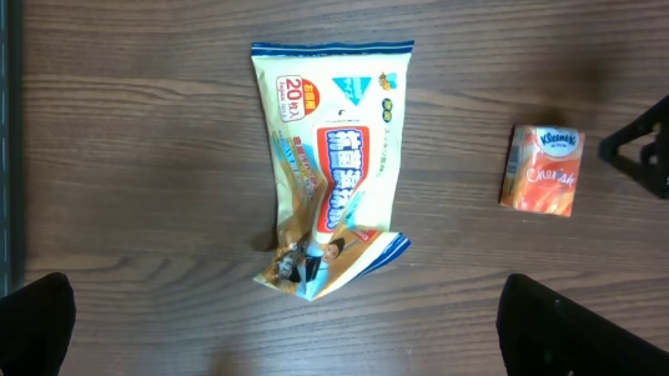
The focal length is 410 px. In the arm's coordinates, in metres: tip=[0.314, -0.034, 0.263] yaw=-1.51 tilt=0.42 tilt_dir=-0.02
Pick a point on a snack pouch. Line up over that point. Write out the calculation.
Snack pouch: pixel (331, 84)
Where the gripper would land: (265, 179)
Gap right in the picture ≈ 0.051 m
Gap up in the picture ≈ 0.081 m
Picture right, in the arm's axes = (cos(yaw), sin(yaw)) = (cos(-1.51), sin(-1.51)) = (0.061, -0.998)
Picture up, in the arm's axes = (-sin(yaw), cos(yaw)) = (0.998, 0.061)
Move = gap right × picture right + gap up × picture up = 0.051 × (0.061, -0.998) + 0.081 × (0.998, 0.061) = (0.084, -0.046) m
New position = tip + move = (0.314, -0.034) + (0.084, -0.046) = (0.398, -0.080) m
Length of the move = √(0.084² + (-0.046)²) = 0.096 m
Already lined up (within 0.02 m)? 0.096 ≥ 0.02, so no
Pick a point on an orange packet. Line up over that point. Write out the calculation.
Orange packet: pixel (542, 173)
Where the gripper would land: (265, 179)
Gap right in the picture ≈ 0.231 m
Gap up in the picture ≈ 0.010 m
Picture right, in the arm's axes = (cos(yaw), sin(yaw)) = (cos(-1.51), sin(-1.51)) = (0.061, -0.998)
Picture up, in the arm's axes = (-sin(yaw), cos(yaw)) = (0.998, 0.061)
Move = gap right × picture right + gap up × picture up = 0.231 × (0.061, -0.998) + 0.010 × (0.998, 0.061) = (0.024, -0.230) m
New position = tip + move = (0.314, -0.034) + (0.024, -0.230) = (0.338, -0.264) m
Length of the move = √(0.024² + (-0.230)²) = 0.231 m
Already lined up (within 0.02 m)? 0.231 ≥ 0.02, so no
